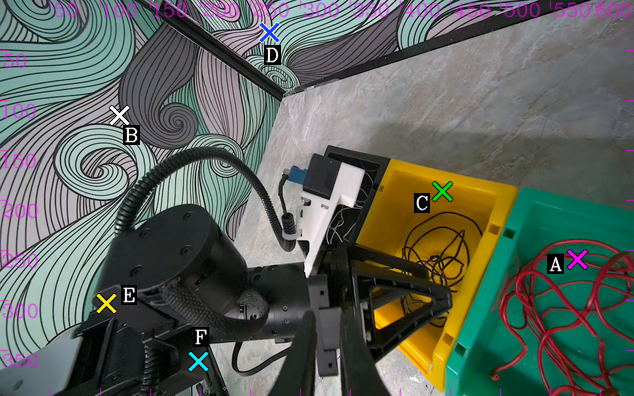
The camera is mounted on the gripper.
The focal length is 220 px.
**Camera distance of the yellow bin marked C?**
229 mm.

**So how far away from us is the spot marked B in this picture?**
527 mm.

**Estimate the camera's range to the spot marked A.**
187 mm.

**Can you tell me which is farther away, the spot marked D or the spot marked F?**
The spot marked D.

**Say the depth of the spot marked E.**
125 mm.

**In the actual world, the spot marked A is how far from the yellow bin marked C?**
114 mm.

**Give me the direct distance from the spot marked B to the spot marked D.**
401 mm.

